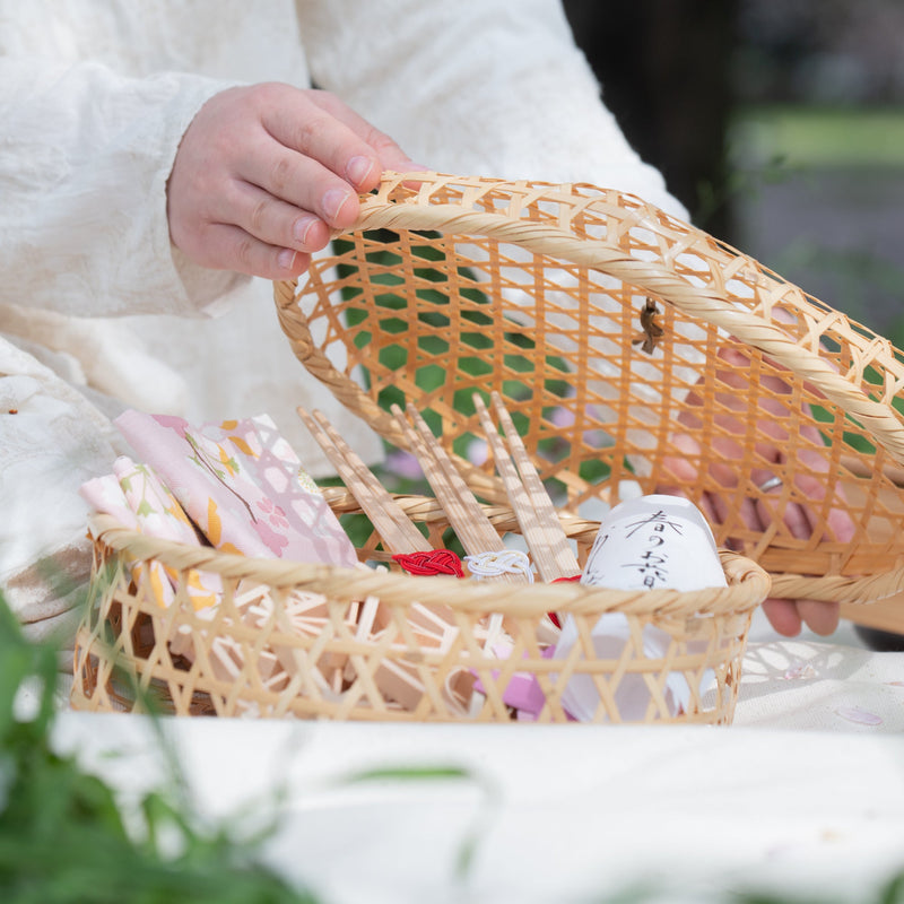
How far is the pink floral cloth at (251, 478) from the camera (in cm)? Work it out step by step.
Opposite edges: (117, 419), (356, 563)
Physical size ≈ 9.7 cm
Size in the image = √((356 - 117)² + (563 - 419)²) = 279 px
Focal length ≈ 3430 px
Distance from the camera = focal length · physical size / size in the image = 3430 · 9.7 / 279 = 119.3 cm
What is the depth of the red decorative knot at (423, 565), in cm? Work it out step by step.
Opposite edges: (393, 560), (461, 563)
Physical size ≈ 2.4 cm
Size in the image = √((461 - 393)² + (563 - 560)²) = 68 px
Distance from the camera = focal length · physical size / size in the image = 3430 · 2.4 / 68 = 121.1 cm
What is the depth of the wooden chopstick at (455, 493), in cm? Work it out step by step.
Opposite edges: (395, 405), (528, 582)
Physical size ≈ 8.1 cm
Size in the image = √((528 - 395)² + (582 - 405)²) = 221 px
Distance from the camera = focal length · physical size / size in the image = 3430 · 8.1 / 221 = 125.7 cm
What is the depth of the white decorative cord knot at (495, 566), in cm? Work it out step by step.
Opposite edges: (466, 563), (533, 567)
Physical size ≈ 2.3 cm
Size in the image = √((533 - 466)² + (567 - 563)²) = 67 px
Distance from the camera = focal length · physical size / size in the image = 3430 · 2.3 / 67 = 117.7 cm
